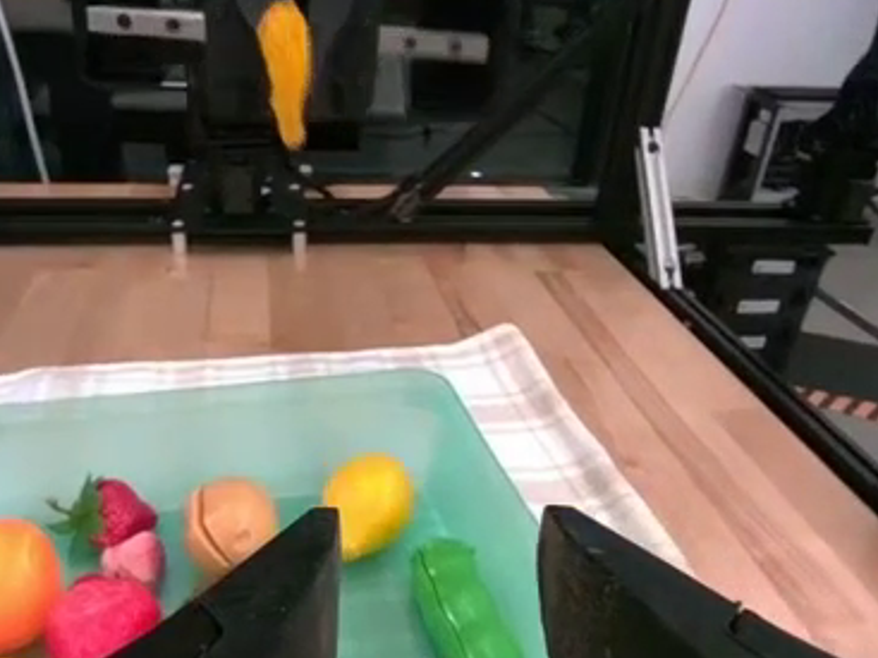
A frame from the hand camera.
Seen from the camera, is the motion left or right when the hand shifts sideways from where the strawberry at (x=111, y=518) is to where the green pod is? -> right
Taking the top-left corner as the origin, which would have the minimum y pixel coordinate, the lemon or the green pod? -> the lemon
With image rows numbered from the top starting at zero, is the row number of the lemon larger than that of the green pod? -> no
